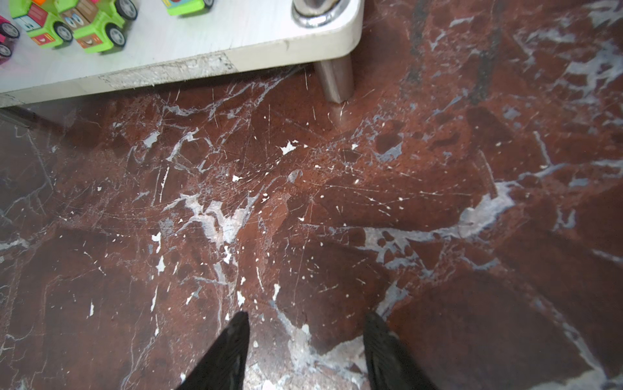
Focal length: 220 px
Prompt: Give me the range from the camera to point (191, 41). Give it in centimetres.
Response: roughly 13.8 centimetres

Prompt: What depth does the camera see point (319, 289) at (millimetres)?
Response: roughly 143 millimetres

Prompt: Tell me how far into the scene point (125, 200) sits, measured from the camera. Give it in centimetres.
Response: roughly 21.9 centimetres

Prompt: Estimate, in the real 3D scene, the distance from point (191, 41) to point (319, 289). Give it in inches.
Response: roughly 6.6 inches

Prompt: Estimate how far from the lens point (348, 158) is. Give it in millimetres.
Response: roughly 158 millimetres

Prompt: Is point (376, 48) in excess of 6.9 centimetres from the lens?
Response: yep

